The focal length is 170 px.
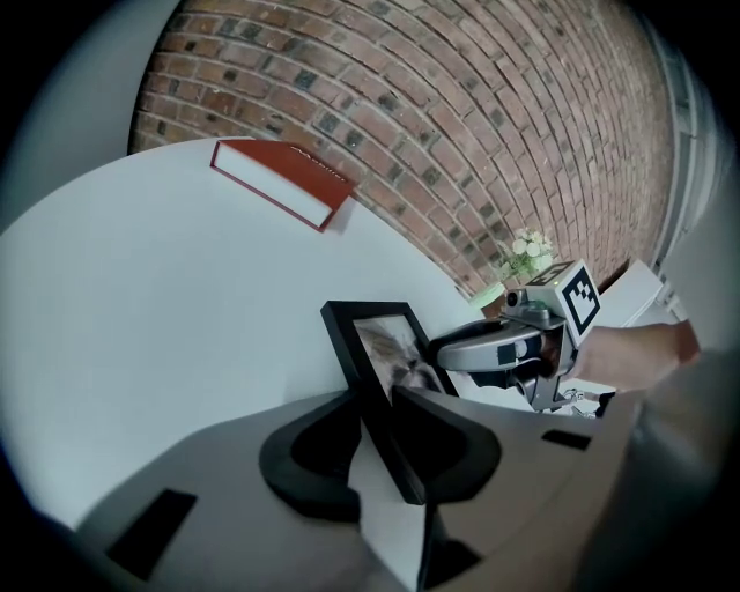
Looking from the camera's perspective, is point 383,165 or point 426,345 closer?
point 426,345

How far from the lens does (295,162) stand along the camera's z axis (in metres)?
0.21

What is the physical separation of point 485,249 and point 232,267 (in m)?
0.65

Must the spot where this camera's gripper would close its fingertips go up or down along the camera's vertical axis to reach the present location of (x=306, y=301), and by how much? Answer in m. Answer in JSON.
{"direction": "up", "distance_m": 0.051}

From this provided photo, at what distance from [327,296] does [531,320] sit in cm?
20.5

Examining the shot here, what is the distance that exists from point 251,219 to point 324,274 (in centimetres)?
9.2

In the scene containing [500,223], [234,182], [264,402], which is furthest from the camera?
[500,223]

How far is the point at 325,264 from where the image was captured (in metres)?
0.18

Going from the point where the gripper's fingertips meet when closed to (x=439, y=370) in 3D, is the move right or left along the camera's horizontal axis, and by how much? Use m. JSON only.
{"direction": "right", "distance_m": 0.064}

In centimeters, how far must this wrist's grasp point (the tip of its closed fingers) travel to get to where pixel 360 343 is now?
2.9

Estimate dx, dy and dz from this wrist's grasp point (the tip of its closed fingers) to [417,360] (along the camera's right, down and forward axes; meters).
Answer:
(0.037, 0.007, 0.052)

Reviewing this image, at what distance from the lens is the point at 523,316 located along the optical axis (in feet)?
0.52

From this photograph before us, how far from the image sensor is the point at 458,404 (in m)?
0.08

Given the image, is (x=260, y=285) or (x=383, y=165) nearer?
(x=260, y=285)

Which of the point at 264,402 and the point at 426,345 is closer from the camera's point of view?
the point at 264,402

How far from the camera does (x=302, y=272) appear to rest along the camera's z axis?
0.15m

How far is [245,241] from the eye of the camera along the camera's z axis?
124mm

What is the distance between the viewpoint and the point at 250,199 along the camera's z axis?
0.505 feet

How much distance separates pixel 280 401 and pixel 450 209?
534mm

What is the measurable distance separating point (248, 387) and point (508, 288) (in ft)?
2.91

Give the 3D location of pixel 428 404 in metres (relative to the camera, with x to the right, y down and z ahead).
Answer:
(0.029, 0.055, 0.081)

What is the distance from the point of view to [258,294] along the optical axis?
109mm

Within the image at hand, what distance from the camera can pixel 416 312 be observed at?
0.822 feet

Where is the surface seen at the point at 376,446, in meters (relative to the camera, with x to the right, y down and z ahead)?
(0.003, 0.106, 0.102)

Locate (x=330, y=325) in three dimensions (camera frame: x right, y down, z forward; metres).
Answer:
(-0.031, 0.021, 0.127)

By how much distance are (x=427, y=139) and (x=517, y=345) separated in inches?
17.40

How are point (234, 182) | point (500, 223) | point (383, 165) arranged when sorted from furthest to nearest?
point (500, 223), point (383, 165), point (234, 182)
